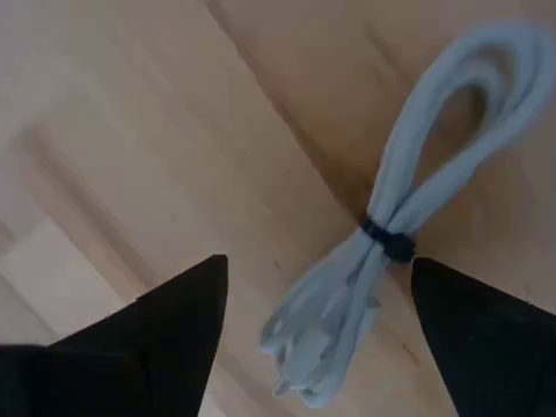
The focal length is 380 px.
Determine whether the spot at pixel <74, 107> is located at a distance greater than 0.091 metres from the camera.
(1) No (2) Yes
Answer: 2
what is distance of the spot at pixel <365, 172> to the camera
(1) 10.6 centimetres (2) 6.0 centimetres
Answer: 1
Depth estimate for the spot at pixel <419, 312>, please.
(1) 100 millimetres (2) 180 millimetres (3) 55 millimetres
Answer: 1
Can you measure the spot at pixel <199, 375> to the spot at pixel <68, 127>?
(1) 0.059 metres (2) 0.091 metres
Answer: 2
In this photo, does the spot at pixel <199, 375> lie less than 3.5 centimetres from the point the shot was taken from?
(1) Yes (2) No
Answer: 2
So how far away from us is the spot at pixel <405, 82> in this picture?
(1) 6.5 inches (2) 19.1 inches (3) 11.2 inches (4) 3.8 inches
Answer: 4
